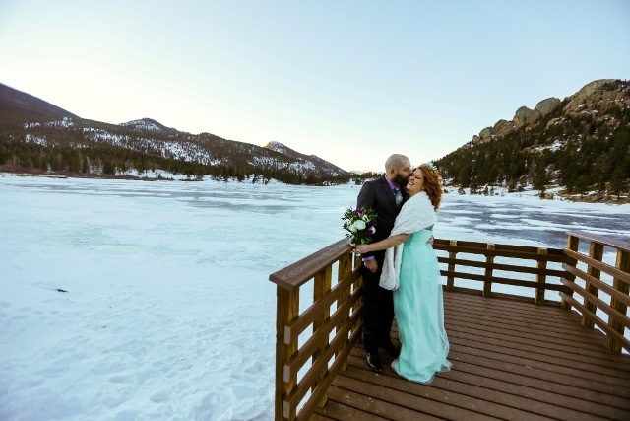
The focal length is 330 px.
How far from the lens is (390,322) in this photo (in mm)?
3195

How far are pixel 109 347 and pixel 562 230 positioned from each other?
64.0ft

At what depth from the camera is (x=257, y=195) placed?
4103 centimetres

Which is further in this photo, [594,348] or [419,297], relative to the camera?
[594,348]

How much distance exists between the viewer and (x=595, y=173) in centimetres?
5488

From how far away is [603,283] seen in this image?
3518mm

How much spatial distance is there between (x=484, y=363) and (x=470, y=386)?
0.48 metres

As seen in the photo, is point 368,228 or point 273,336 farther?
point 273,336

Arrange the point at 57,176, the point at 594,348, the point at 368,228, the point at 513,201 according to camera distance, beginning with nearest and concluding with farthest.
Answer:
the point at 368,228, the point at 594,348, the point at 513,201, the point at 57,176

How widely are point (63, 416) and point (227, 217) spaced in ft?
49.7

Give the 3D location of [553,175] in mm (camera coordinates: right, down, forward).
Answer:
(51193, -7389, 71062)

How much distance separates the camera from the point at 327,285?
257 cm

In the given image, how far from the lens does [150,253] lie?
9.28 meters

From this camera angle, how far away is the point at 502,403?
256cm

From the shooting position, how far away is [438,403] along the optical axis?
255 cm

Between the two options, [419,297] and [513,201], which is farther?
[513,201]

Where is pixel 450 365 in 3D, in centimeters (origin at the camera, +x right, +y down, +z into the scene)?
(124, 142, 304)

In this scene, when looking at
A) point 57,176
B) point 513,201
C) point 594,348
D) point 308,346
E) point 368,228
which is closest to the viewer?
point 308,346

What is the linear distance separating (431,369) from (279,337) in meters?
1.68

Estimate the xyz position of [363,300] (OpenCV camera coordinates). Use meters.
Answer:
(0.46, 0.85, 3.16)

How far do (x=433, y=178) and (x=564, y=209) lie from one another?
37.3 meters

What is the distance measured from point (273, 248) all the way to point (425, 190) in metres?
7.99

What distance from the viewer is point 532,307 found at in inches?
186
